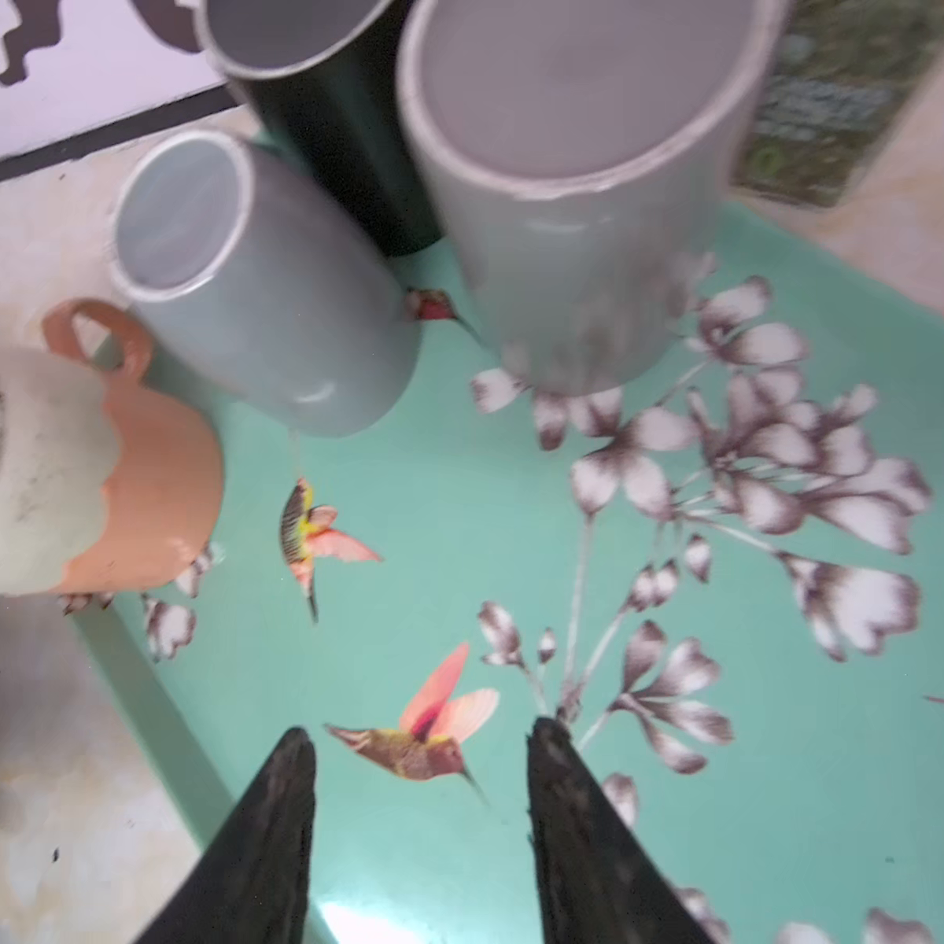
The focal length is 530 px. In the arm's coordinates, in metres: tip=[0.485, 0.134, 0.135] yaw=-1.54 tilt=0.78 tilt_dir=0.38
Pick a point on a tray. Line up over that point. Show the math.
Tray: at (875, 811)
Spot straight below the gripper: (509, 668)
Offset right in the image ~ 0.108 m
Offset up in the image ~ -0.035 m
Image right, in the arm's axes = (cos(yaw), sin(yaw)) = (cos(-1.54), sin(-1.54)) = (0.031, -1.000)
Image up, in the arm's axes = (-sin(yaw), cos(yaw)) = (1.000, 0.031)
Move = offset right * image right + offset up * image up = 0.108 * (0.031, -1.000) + (-0.035) * (1.000, 0.031) = (-0.032, -0.109) m
New position = tip + move = (0.485, 0.134) + (-0.032, -0.109) = (0.453, 0.025) m
Length of the move = sqrt((-0.032)**2 + (-0.109)**2) = 0.114 m
Already lined up (within 0.02 m)? 0.114 >= 0.02, so no
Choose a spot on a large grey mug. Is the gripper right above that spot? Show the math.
Large grey mug: at (262, 289)
Spot straight below the gripper: (509, 668)
Offset right in the image ~ -0.053 m
Offset up in the image ~ 0.107 m
Image right, in the arm's axes = (cos(yaw), sin(yaw)) = (cos(-1.54), sin(-1.54)) = (0.031, -1.000)
Image up, in the arm's axes = (-sin(yaw), cos(yaw)) = (1.000, 0.031)
Move = offset right * image right + offset up * image up = -0.053 * (0.031, -1.000) + 0.107 * (1.000, 0.031) = (0.105, 0.056) m
New position = tip + move = (0.485, 0.134) + (0.105, 0.056) = (0.590, 0.190) m
Length of the move = sqrt(0.105**2 + 0.056**2) = 0.119 m
Lined up (within 0.02 m)? 0.119 >= 0.02, so no
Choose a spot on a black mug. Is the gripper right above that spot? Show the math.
Black mug: at (304, 57)
Spot straight below the gripper: (509, 668)
Offset right in the image ~ -0.034 m
Offset up in the image ~ 0.167 m
Image right, in the arm's axes = (cos(yaw), sin(yaw)) = (cos(-1.54), sin(-1.54)) = (0.031, -1.000)
Image up, in the arm's axes = (-sin(yaw), cos(yaw)) = (1.000, 0.031)
Move = offset right * image right + offset up * image up = -0.034 * (0.031, -1.000) + 0.167 * (1.000, 0.031) = (0.166, 0.039) m
New position = tip + move = (0.485, 0.134) + (0.166, 0.039) = (0.651, 0.173) m
Length of the move = sqrt(0.166**2 + 0.039**2) = 0.171 m
Lined up (within 0.02 m)? 0.171 >= 0.02, so no
